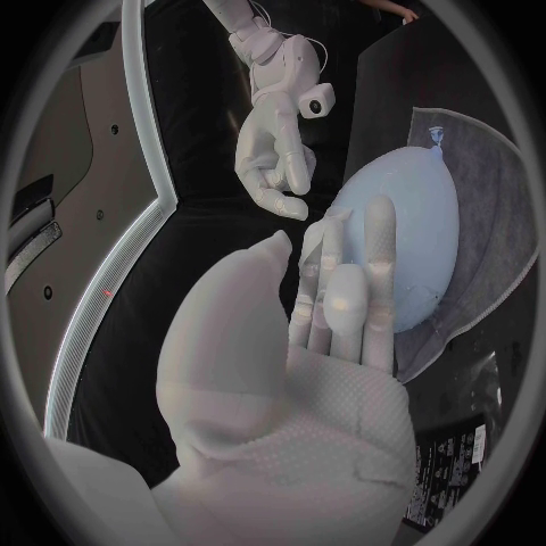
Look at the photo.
the point at (167, 218) observed depth (cm) ... 132.3
lens-to-point at (231, 237) distance (cm) ... 103.1
nearest to cam (the point at (183, 158)|the point at (197, 203)) ... point at (183, 158)
the point at (197, 203) → the point at (183, 158) length (cm) ... 37.6
nearer item, the point at (167, 228) vs the point at (163, 269) ... point at (163, 269)
